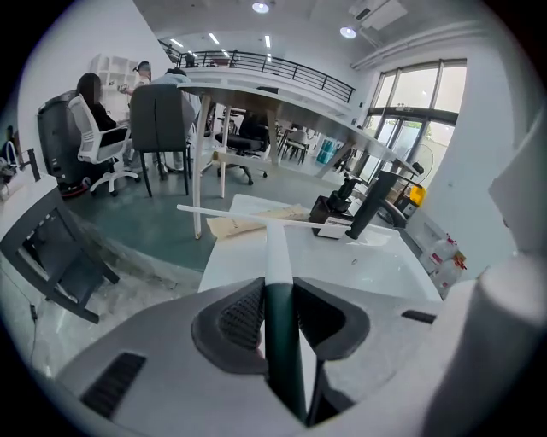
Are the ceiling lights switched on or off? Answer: The ceiling lights are switched on.
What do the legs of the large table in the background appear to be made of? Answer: The legs of the table appear to be made of light-toned wood.
Which sits closer to the camera, the spot at (358, 272) or point (201, 185), in this frame? Answer: The spot at (358, 272)
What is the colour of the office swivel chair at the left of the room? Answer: The office swivel chair is white with some black parts.
